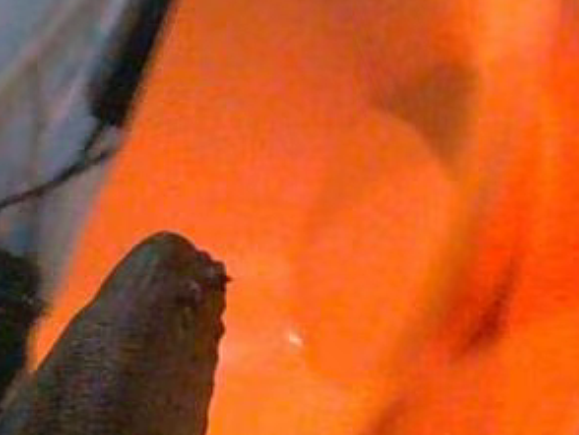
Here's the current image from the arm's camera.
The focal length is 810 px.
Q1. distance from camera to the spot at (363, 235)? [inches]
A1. 9.2 inches

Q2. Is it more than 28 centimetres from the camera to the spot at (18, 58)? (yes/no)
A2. Yes

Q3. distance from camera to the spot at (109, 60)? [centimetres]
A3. 49.3 centimetres

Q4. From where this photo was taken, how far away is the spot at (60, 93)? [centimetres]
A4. 53.6 centimetres

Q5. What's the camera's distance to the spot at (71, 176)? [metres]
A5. 0.546 metres

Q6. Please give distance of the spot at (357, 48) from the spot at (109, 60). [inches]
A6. 11.6 inches

